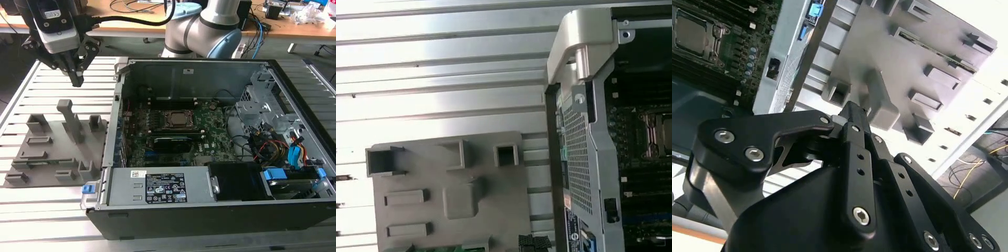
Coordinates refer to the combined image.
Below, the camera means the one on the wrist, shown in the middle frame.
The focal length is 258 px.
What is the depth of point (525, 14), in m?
0.382
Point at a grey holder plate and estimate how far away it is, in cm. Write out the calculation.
Location: (499, 204)
Endpoints: (375, 219), (528, 201)
Size in pixels = sqrt((528 - 375)^2 + (219 - 201)^2) = 154 px
Real size ≈ 21.6 cm
Depth = focal length * real size / size in pixels = 258 * 21.6 / 154 = 36.2 cm
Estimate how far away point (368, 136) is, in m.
0.371
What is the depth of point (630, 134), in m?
0.355
